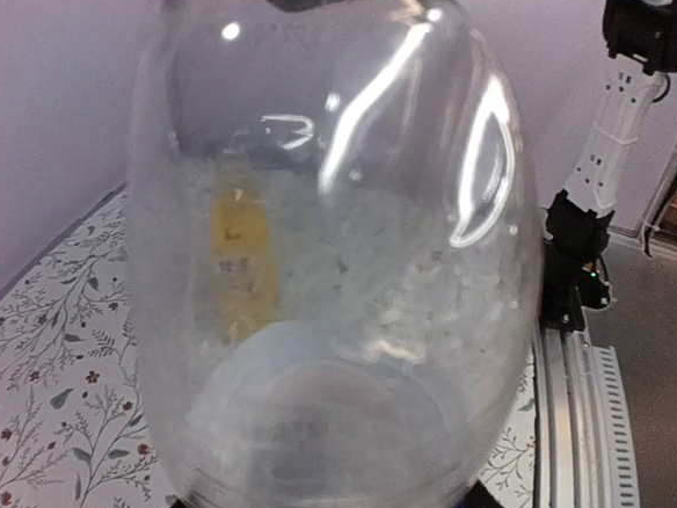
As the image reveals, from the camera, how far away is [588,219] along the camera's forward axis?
0.417 metres

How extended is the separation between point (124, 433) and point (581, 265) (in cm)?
58.3

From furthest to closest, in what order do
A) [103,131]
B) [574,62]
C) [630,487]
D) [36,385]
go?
1. [103,131]
2. [574,62]
3. [36,385]
4. [630,487]

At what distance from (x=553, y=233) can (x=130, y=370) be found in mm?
542

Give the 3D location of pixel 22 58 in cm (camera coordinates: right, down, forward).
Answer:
(-45.1, -27.4, 38.9)

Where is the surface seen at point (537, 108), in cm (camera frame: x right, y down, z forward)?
(34.5, -24.9, 59.4)

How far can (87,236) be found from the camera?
1.790 feet

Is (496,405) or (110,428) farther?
(496,405)

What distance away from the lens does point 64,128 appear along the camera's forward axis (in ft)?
1.689

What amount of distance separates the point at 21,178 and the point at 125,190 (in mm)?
216

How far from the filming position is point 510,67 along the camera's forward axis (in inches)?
22.12

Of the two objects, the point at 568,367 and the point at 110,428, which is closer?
the point at 110,428

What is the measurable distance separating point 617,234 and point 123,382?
0.854 metres

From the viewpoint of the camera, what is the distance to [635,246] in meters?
0.629

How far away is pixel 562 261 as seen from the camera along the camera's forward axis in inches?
19.05

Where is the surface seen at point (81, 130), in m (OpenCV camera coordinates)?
(-0.438, -0.207, 0.554)

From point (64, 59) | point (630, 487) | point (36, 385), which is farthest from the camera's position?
point (64, 59)

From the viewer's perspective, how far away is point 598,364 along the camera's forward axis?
42.0cm

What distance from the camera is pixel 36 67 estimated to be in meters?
0.420

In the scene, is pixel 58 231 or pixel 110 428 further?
pixel 58 231

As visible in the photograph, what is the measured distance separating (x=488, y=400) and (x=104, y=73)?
2.505 feet

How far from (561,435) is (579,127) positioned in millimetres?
519

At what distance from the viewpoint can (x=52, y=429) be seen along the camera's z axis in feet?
1.013
